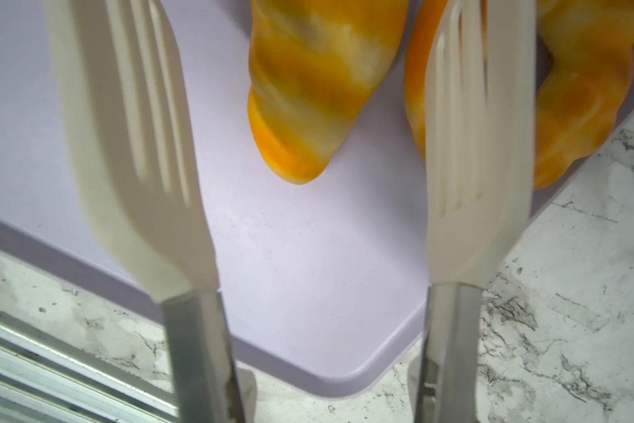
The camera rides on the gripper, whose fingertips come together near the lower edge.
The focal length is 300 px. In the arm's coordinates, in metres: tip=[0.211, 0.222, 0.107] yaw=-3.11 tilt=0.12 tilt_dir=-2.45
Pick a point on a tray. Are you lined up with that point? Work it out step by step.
Tray: at (320, 247)
Where the gripper would land: (326, 261)
Gap right in the image ≈ -0.004 m
Gap up in the image ≈ 0.009 m
Image right, in the arm's axes = (cos(yaw), sin(yaw)) = (cos(-3.11), sin(-3.11)) = (-1.000, -0.032)
Image up, in the arm's axes = (-sin(yaw), cos(yaw)) = (0.032, -1.000)
Move = gap right × image right + gap up × image up = -0.004 × (-1.000, -0.032) + 0.009 × (0.032, -1.000) = (0.004, -0.009) m
Target = tip + move = (0.211, 0.222) + (0.004, -0.009) = (0.215, 0.213) m
Length of the move = √(0.004² + (-0.009)²) = 0.010 m
Lined up (within 0.02 m)? 0.010 < 0.02, so yes
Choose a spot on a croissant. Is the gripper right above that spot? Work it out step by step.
Croissant: at (329, 26)
Where the gripper would land: (326, 261)
Gap right in the image ≈ 0.001 m
Gap up in the image ≈ 0.105 m
Image right, in the arm's axes = (cos(yaw), sin(yaw)) = (cos(-3.11), sin(-3.11)) = (-1.000, -0.032)
Image up, in the arm's axes = (-sin(yaw), cos(yaw)) = (0.032, -1.000)
Move = gap right × image right + gap up × image up = 0.001 × (-1.000, -0.032) + 0.105 × (0.032, -1.000) = (0.002, -0.105) m
Target = tip + move = (0.211, 0.222) + (0.002, -0.105) = (0.213, 0.117) m
Length of the move = √(0.002² + (-0.105)²) = 0.105 m
Lined up (within 0.02 m)? 0.105 ≥ 0.02, so no
